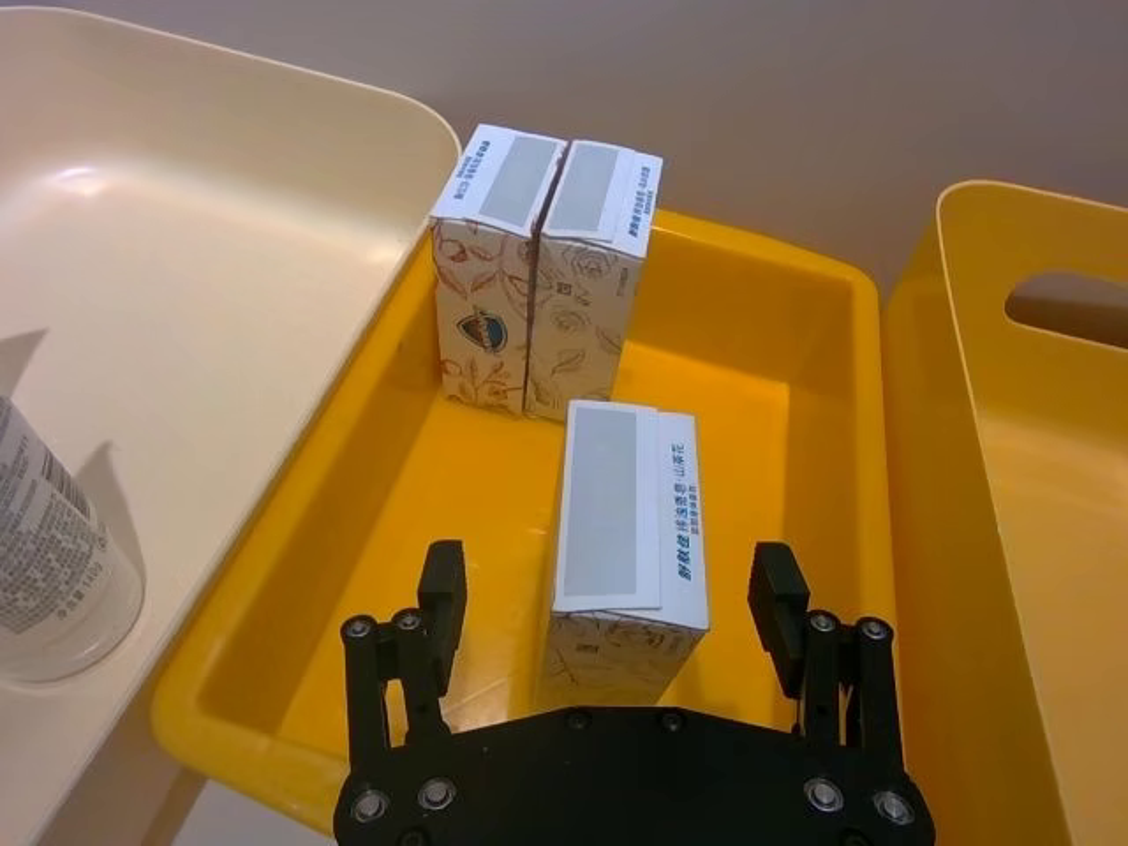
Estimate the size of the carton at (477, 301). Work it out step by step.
Real size ≈ 10.9 cm
Edges: (461, 399), (507, 129)
Apparent size = √((507 − 461)² + (399 − 129)²) = 274 px
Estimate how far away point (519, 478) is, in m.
0.287
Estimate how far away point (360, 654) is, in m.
0.141
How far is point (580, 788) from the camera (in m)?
0.107
